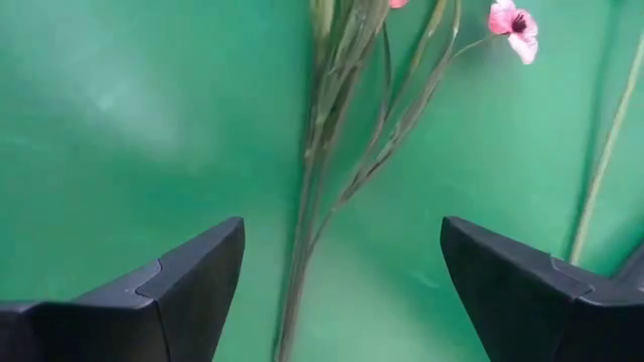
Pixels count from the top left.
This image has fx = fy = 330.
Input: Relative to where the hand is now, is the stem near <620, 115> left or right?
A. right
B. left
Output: A
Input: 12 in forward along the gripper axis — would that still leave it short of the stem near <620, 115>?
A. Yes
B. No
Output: B
